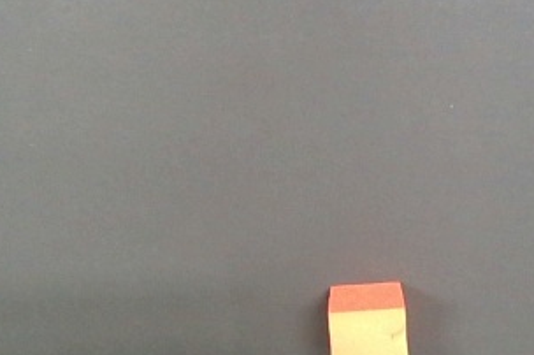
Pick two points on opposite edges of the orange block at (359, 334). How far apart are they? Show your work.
Real size ≈ 5.8 cm
Endpoints: (331, 336), (405, 332)
Apparent size = √((405 - 331)² + (336 - 332)²) = 74 px
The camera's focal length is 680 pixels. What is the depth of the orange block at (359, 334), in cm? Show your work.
Distance from the camera = focal length × real size / apparent size = 680 × 5.8 / 74 = 53.3 cm
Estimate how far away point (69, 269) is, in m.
0.602
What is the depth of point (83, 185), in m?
0.588
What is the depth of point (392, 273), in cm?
58.8
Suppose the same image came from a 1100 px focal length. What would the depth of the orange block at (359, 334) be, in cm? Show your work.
Distance from the camera = focal length × real size / apparent size = 1100 × 5.8 / 74 = 86.2 cm
